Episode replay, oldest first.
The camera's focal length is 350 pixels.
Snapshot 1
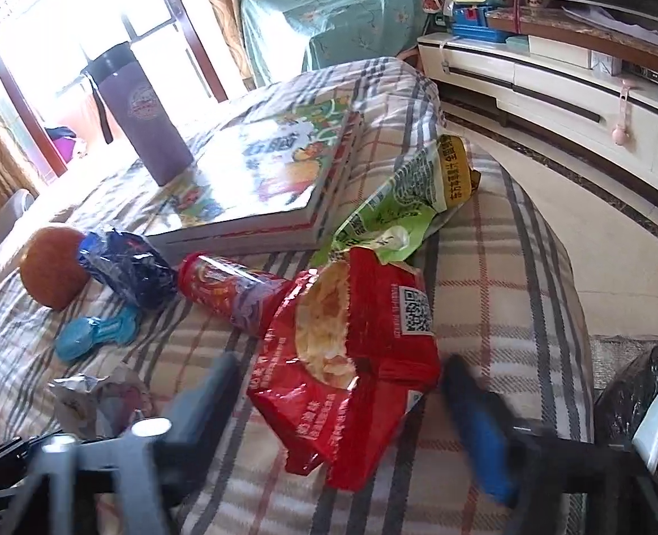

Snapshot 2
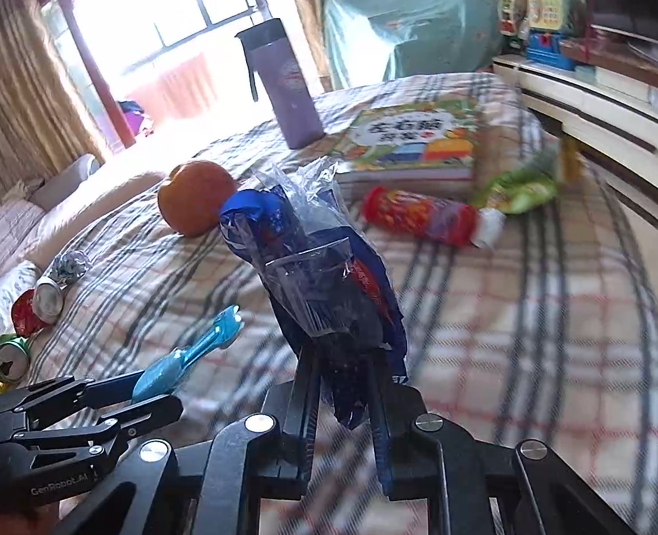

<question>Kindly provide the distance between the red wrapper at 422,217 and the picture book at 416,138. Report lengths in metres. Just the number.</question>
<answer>0.137</answer>
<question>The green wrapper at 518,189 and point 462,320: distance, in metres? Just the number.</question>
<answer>0.113</answer>
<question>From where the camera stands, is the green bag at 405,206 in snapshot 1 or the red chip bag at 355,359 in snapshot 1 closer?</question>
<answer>red chip bag</answer>
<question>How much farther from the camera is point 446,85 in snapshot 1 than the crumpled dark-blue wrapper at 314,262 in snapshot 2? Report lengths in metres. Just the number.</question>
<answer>1.236</answer>
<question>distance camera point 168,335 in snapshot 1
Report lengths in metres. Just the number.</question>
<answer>0.207</answer>
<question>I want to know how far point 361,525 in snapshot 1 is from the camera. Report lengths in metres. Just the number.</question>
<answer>0.101</answer>
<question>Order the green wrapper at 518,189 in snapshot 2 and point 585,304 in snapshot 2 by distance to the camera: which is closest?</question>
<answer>point 585,304 in snapshot 2</answer>
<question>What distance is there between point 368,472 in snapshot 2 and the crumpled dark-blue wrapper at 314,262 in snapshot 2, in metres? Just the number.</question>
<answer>0.110</answer>
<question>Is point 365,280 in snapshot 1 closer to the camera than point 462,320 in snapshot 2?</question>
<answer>yes</answer>
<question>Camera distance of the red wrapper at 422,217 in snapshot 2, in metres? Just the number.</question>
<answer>0.245</answer>
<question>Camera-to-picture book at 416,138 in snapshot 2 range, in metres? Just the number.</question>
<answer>0.338</answer>
